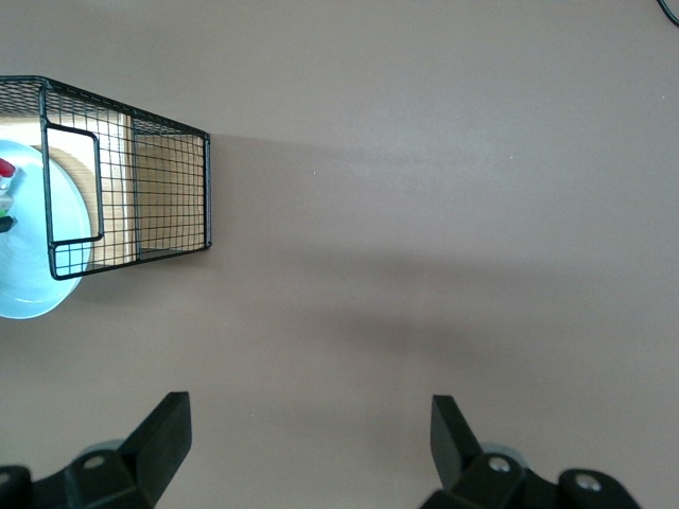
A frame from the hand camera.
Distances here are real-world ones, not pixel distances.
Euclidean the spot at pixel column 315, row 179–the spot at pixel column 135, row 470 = 0.445 metres.
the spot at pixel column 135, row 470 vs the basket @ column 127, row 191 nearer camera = The spot at pixel column 135, row 470.
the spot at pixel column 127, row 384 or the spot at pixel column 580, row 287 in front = The spot at pixel column 580, row 287.
